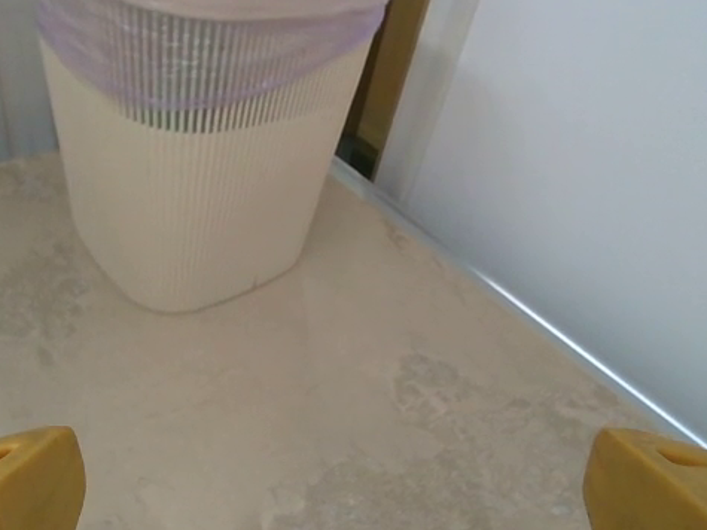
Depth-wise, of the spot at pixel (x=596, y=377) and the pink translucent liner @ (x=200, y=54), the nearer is the pink translucent liner @ (x=200, y=54).
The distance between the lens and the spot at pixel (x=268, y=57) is 0.37 m.
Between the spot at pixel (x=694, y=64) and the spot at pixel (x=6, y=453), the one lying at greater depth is the spot at pixel (x=694, y=64).
